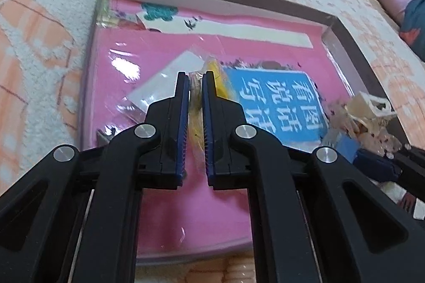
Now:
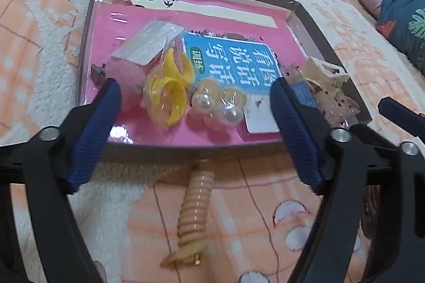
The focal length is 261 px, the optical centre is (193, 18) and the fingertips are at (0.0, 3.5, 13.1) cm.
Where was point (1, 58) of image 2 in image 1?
out of view
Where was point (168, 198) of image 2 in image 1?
out of view
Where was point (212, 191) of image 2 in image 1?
[255, 282]
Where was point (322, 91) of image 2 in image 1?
[368, 132]
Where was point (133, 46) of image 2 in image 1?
[149, 91]
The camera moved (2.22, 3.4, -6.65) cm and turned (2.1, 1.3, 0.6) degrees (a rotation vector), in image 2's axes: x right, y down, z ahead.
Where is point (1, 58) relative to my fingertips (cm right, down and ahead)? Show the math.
Same point in image 1: out of view, so can't triangulate
Estimated depth ≈ 16.9 cm
Right of the camera ≈ -15.8 cm
Down from the camera ≈ 3.3 cm
Offset = (right, down, depth) − fingertips = (-15.8, 3.3, 16.9) − (0.0, 3.5, 13.1) = (-15.8, -0.2, 3.8) cm
Would closing now pinch that exact spot? no
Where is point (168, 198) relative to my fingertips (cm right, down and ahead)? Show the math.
Same point in image 1: out of view, so can't triangulate
Estimated depth ≈ 14.7 cm
Right of the camera ≈ -1.8 cm
Down from the camera ≈ 12.3 cm
Offset = (right, down, depth) − fingertips = (-1.8, 12.3, 14.7) − (0.0, 3.5, 13.1) = (-1.8, 8.8, 1.6) cm
Would closing now pinch that exact spot? no
